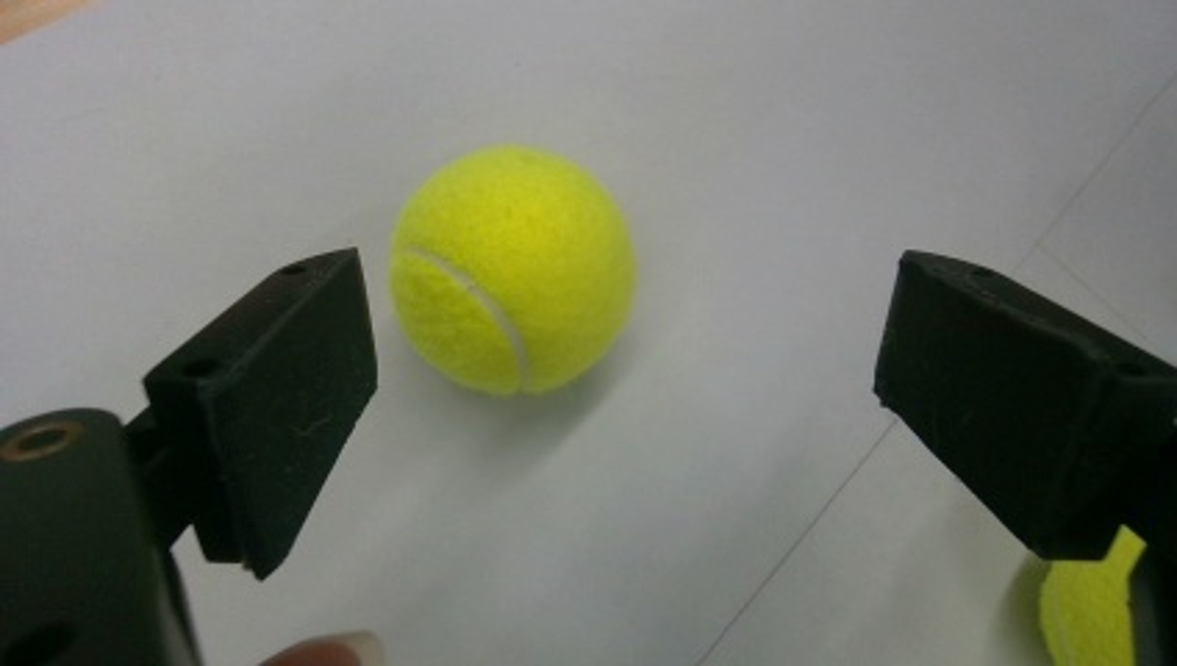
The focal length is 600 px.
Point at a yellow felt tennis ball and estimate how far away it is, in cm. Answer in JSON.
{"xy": [512, 276], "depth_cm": 13.6}
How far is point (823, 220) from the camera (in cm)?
22.6
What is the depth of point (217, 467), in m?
0.064
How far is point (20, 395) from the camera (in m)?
0.169
